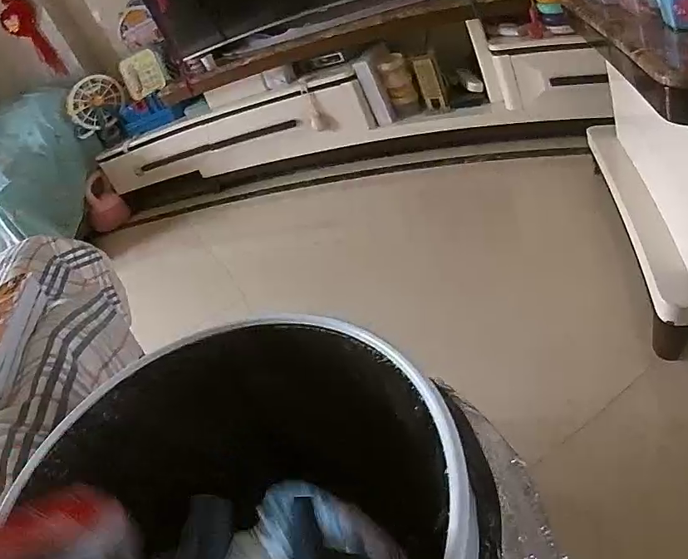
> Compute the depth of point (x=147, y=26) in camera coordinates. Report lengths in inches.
Close to 71.3 inches.
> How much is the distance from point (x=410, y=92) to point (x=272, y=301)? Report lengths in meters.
That's roughly 0.801 meters.
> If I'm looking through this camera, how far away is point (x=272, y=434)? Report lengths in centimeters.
The camera is 22.9 centimeters from point (x=272, y=434).
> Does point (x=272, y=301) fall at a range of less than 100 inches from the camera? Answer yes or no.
yes
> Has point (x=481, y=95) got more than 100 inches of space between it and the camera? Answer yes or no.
no
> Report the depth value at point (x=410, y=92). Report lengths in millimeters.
Somewhere near 1513 millimeters.
